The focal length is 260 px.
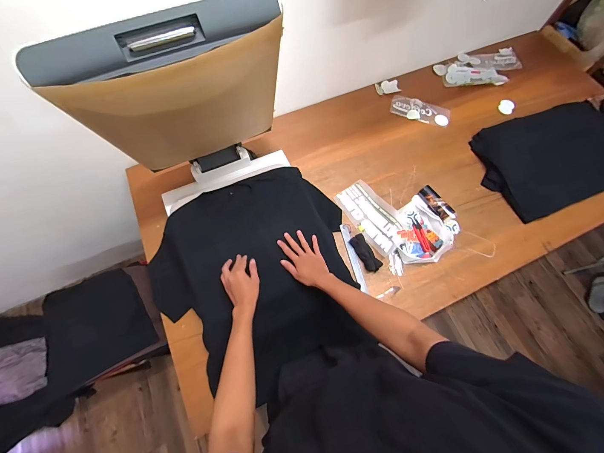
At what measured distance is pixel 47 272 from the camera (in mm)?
1619

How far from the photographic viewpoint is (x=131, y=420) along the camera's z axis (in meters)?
1.326

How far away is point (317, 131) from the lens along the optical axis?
3.472 ft

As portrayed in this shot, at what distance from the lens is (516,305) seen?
1.644 m

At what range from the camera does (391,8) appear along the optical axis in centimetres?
85.3

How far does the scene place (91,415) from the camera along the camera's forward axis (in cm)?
131.9

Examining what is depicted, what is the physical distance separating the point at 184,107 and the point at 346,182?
22.70 inches

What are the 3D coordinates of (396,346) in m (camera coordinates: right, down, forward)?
(0.176, 0.223, 0.485)

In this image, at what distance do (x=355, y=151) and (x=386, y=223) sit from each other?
31.4 cm

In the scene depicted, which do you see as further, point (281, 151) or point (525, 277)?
point (525, 277)

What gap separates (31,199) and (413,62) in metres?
2.095

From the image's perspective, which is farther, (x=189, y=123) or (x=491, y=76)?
(x=491, y=76)

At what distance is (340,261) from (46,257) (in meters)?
1.872

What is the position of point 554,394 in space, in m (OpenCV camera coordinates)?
(0.233, 0.155, 0.241)

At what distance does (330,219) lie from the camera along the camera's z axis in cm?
89.2

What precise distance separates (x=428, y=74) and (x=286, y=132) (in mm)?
720

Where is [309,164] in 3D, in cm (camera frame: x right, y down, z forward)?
(2.9, -23.6, 100.0)

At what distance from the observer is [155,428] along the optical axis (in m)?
1.303

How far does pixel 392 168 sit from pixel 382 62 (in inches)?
17.54

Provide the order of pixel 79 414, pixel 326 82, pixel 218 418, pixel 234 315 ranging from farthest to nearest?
pixel 79 414 → pixel 326 82 → pixel 234 315 → pixel 218 418

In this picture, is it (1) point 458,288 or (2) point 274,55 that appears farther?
(1) point 458,288

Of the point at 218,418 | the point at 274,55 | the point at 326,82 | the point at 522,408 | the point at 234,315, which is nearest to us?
the point at 522,408

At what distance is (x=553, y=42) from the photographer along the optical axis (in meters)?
1.259
